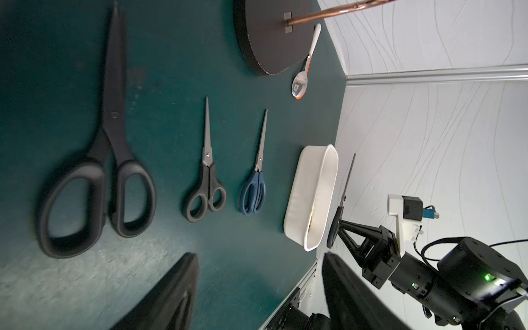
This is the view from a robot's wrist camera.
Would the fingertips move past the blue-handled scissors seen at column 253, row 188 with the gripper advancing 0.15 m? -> No
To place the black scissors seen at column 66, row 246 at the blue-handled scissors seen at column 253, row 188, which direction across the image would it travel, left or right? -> Right
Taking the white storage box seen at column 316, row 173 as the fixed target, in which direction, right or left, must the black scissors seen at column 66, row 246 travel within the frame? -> Right
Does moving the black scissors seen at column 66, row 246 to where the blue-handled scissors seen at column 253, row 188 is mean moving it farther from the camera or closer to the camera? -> Farther
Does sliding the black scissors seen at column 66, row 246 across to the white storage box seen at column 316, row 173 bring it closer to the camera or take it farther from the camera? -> Farther
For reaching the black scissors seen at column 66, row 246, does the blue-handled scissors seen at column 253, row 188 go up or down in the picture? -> Down
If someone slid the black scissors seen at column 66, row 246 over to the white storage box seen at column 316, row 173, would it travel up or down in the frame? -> Up
